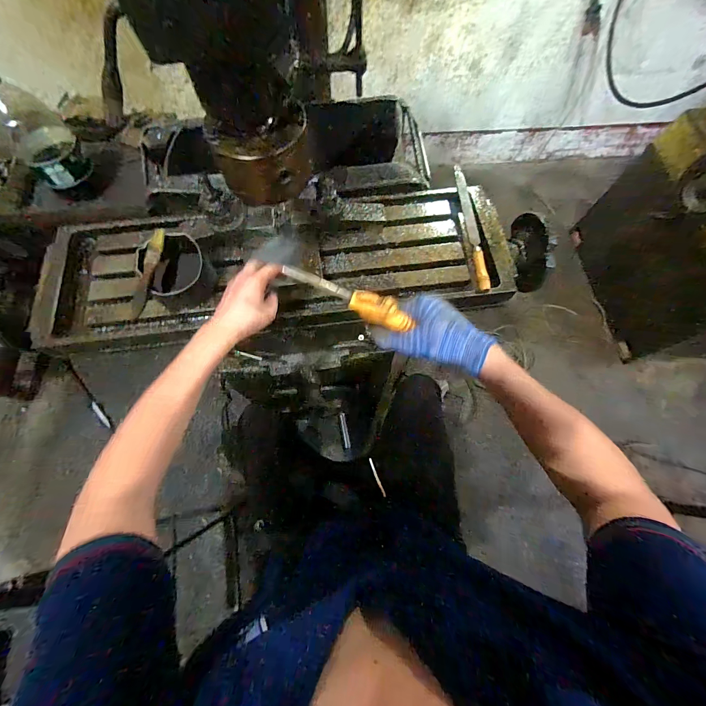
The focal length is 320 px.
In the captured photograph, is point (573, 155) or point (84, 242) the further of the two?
point (573, 155)

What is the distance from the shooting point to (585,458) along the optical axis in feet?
1.06

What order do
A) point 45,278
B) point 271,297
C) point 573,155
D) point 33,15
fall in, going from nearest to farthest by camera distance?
1. point 271,297
2. point 45,278
3. point 33,15
4. point 573,155

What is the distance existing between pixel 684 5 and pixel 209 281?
2.10 m

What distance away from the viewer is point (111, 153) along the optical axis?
1.25 m

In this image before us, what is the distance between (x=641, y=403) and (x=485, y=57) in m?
1.63

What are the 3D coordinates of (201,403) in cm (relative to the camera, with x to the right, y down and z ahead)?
(-33.8, 11.3, 71.6)

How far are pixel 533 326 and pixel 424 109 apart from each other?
1137mm

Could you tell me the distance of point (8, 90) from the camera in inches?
36.07

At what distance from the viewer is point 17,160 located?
1.11 m

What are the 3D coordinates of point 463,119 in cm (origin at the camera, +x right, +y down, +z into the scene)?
(55.3, -116.6, 160.8)

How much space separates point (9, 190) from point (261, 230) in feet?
4.06

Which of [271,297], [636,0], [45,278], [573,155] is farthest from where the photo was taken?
[573,155]

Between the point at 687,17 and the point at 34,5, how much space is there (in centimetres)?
246.2

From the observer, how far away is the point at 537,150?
5.820ft

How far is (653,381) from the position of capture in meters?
1.41

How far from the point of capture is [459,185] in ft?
2.08

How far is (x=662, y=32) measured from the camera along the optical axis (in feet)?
4.42

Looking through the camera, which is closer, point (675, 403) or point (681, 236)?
point (681, 236)

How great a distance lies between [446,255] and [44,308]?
2.272ft

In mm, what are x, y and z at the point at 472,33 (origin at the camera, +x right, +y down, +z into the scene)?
(476, -1271, 1280)

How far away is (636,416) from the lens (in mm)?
1490

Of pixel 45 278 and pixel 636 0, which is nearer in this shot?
pixel 45 278
